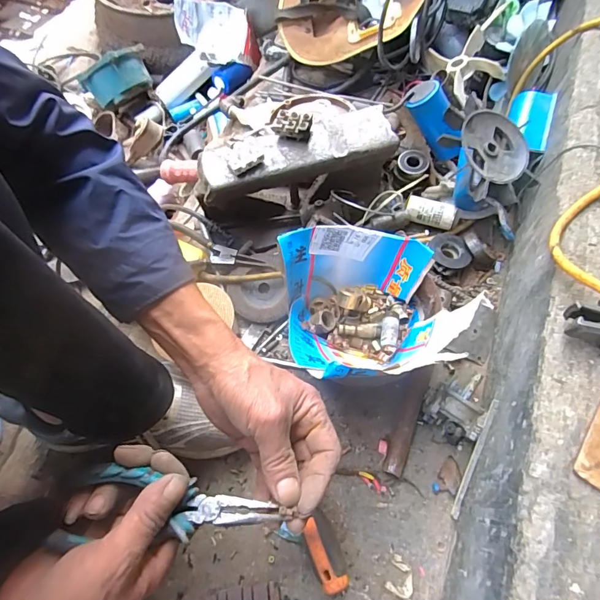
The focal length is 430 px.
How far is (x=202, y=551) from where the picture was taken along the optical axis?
45.6 centimetres

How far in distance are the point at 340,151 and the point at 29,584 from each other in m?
0.503

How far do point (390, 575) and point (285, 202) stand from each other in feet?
1.600

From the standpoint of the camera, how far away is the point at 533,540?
1.003 ft

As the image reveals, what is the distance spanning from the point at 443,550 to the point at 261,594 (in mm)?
194

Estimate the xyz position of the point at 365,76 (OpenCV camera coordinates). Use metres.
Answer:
(0.118, -0.401, 0.770)

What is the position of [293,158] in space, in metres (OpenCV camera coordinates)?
(-0.008, -0.178, 0.538)

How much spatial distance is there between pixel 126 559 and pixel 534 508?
0.286 meters

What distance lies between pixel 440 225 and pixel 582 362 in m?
0.301

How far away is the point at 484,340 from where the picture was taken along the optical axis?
54.1 centimetres

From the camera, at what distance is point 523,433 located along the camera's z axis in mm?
364

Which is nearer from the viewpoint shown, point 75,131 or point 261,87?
point 75,131

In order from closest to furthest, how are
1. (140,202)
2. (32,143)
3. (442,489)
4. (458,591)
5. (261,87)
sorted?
1. (32,143)
2. (140,202)
3. (458,591)
4. (442,489)
5. (261,87)

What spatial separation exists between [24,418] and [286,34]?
28.67 inches

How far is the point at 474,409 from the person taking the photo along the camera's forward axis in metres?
0.458

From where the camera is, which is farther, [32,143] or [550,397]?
[550,397]

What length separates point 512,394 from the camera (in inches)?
16.46

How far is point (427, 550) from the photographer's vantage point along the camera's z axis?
0.451 meters

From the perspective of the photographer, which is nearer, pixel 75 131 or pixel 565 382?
pixel 75 131

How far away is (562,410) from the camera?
0.345m

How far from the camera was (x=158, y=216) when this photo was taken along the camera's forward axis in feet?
1.143

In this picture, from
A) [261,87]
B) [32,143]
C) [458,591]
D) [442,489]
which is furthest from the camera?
[261,87]

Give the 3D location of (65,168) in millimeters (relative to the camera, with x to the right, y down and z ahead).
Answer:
(-170, -96, 312)
